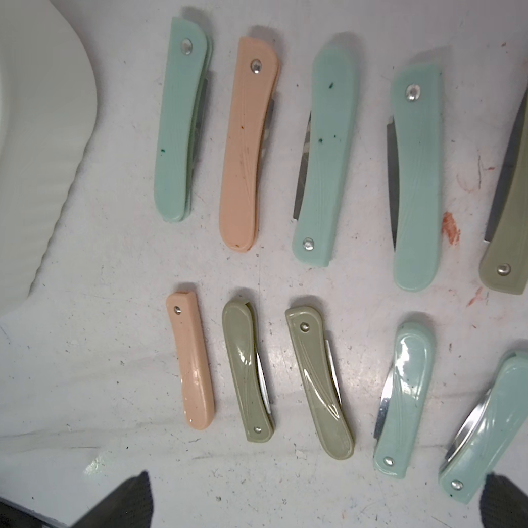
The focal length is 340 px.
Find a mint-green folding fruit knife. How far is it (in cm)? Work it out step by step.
Position in the image: (188, 55)
Edge pixels: (160, 117), (201, 123)
Apparent span = sqrt((201 - 160)**2 + (123 - 117)**2) = 41 px
Actual span ~ 2.3 cm
Depth = focal length * actual span / apparent span = 340 * 2.3 / 41 = 19.1 cm
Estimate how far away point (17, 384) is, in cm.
32.4
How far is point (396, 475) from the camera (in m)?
0.216
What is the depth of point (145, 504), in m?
0.093
